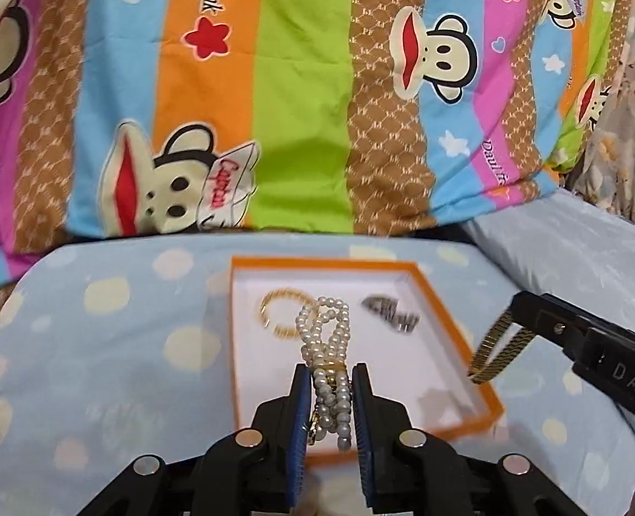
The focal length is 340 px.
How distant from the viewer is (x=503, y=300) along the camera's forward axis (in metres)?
0.405

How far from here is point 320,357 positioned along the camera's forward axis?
13.0 centimetres

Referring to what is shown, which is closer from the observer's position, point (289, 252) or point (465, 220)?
point (289, 252)

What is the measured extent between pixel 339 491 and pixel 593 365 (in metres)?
0.179

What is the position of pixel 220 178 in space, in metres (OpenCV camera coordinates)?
(-0.128, -0.106, 0.430)

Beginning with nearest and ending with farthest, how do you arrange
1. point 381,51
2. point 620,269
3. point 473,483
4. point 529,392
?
1. point 473,483
2. point 529,392
3. point 381,51
4. point 620,269

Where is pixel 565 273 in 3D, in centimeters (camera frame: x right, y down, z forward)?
(39.1, 1.6, 43.3)

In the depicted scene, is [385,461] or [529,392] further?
[529,392]

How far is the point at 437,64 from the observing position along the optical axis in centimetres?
51.8

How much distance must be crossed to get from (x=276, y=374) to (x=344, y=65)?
0.437 m

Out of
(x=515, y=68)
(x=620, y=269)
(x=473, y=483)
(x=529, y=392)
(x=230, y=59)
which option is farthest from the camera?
(x=515, y=68)

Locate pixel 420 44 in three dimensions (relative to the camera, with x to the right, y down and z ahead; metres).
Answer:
(0.176, -0.383, 0.497)

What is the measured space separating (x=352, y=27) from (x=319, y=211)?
0.309m

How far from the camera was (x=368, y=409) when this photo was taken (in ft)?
0.276

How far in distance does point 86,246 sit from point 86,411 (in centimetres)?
22.7

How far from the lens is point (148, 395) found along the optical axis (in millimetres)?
220

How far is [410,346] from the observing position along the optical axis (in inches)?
12.28

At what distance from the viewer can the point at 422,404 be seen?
0.257m

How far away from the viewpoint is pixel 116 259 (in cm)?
33.6

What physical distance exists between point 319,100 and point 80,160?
336 millimetres

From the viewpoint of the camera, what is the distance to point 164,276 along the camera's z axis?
0.328 m

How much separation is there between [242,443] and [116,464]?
0.607 ft
